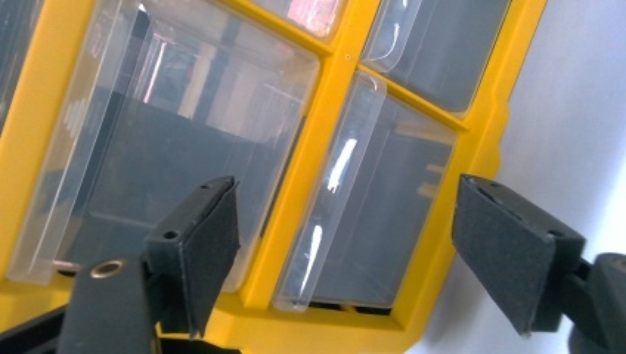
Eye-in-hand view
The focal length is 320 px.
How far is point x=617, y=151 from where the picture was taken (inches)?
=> Approx. 5.5 inches.
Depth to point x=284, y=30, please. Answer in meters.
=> Approx. 0.131 meters.
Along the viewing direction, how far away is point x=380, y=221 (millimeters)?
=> Approx. 174 millimeters.
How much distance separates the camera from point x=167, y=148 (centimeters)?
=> Approx. 12.7 centimeters.
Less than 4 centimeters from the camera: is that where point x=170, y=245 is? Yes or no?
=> No.
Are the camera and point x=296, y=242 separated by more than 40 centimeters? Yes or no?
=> No.
